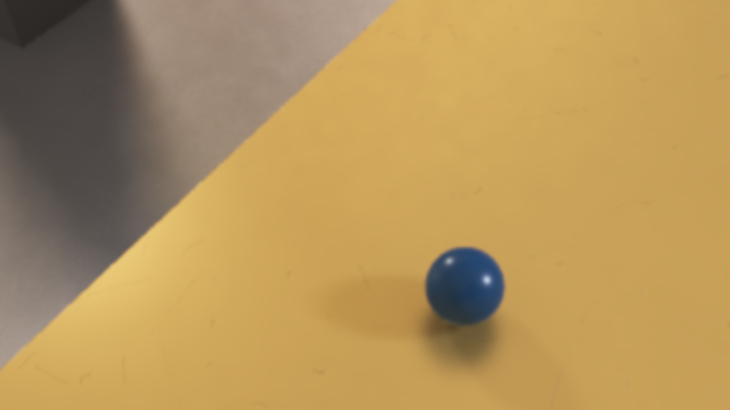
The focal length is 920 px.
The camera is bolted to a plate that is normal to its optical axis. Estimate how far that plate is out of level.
43 degrees
